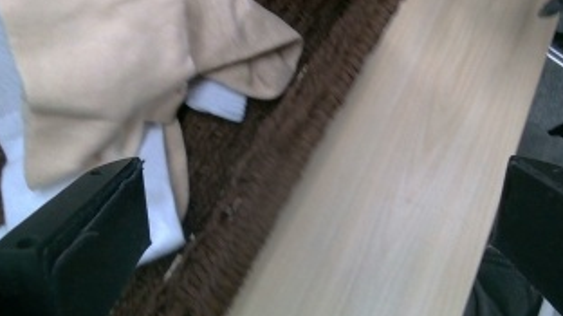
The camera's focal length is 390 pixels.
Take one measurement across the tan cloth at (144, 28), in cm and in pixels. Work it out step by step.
Real size ≈ 13.3 cm
Opposite edges: (14, 58), (257, 3)
Apparent size = √((257 − 14)² + (58 − 3)²) = 249 px
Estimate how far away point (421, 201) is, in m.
0.278
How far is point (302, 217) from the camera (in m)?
0.250
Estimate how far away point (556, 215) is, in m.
0.076
